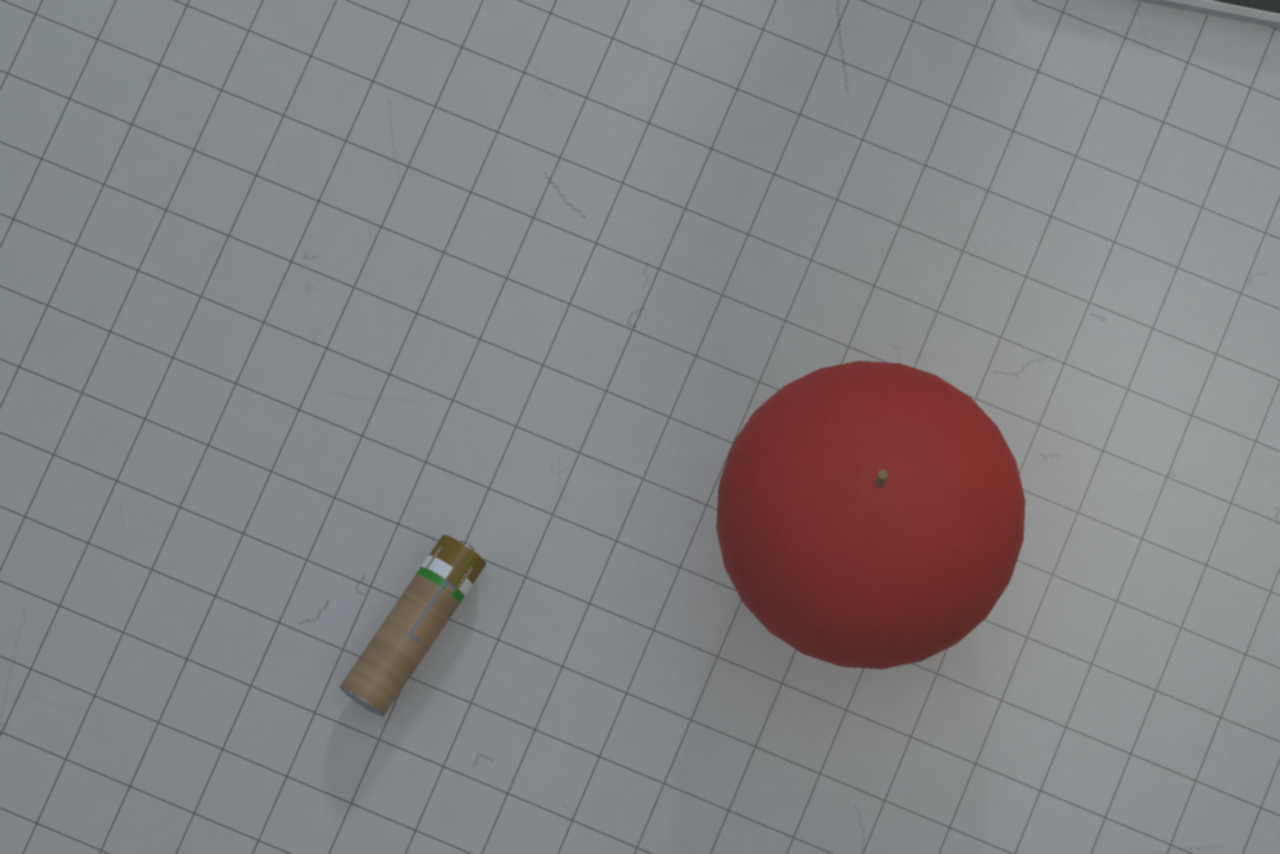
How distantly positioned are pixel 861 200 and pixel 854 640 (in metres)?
0.144

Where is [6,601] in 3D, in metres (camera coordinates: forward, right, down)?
(1.300, -0.170, 0.047)

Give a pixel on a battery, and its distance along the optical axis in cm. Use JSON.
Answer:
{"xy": [413, 625], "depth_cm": 128.6}

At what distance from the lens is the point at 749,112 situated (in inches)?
52.61

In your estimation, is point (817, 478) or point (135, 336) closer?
point (817, 478)

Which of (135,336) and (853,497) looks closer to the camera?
(853,497)

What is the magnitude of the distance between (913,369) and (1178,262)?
0.342 feet

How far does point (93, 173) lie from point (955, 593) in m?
0.271

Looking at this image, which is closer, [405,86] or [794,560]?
[794,560]

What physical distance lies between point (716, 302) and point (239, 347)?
131mm

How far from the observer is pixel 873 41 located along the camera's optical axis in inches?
52.82

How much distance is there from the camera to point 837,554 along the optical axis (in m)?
1.235

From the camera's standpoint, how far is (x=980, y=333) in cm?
132.3

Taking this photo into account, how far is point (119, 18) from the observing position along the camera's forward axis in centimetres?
133.9

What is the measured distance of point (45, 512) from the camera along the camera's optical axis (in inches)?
51.42

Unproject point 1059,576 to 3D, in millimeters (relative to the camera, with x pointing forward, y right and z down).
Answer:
(1307, 113, 40)

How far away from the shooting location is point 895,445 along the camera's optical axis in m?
1.239

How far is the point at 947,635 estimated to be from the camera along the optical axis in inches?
49.41
